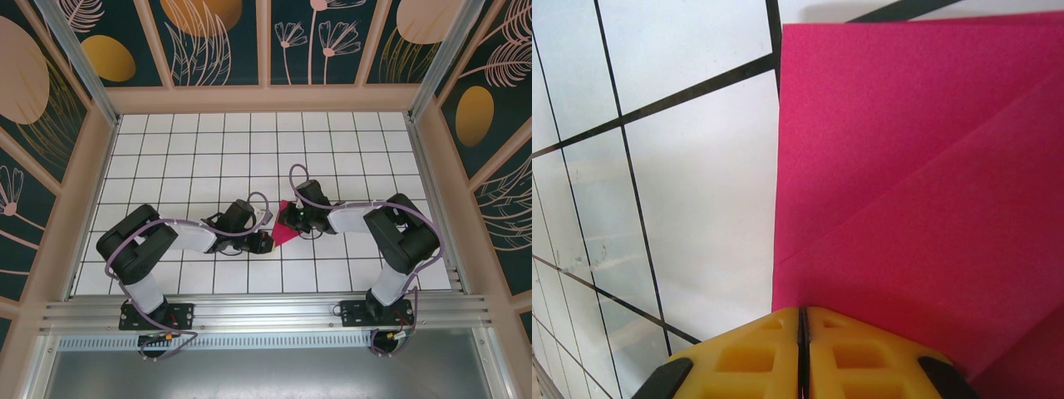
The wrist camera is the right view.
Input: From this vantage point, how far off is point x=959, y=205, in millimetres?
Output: 57 millimetres.
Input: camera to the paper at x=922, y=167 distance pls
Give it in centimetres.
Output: 6.0 centimetres.
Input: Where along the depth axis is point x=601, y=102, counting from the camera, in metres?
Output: 0.157 metres.
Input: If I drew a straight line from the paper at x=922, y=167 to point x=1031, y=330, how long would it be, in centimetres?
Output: 3.3 centimetres.
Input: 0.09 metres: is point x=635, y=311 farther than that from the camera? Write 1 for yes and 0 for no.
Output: 1
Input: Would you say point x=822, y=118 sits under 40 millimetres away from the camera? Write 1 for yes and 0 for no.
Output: 0
